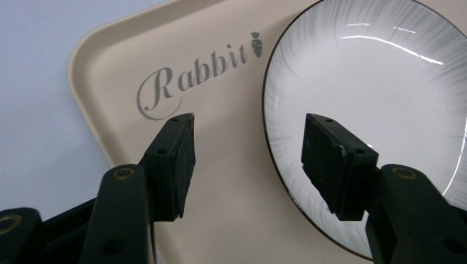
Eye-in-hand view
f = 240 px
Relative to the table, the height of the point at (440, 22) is 16 millimetres.
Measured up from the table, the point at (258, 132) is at 0 millimetres.
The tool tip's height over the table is 50 millimetres.
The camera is 160 millimetres above the table.
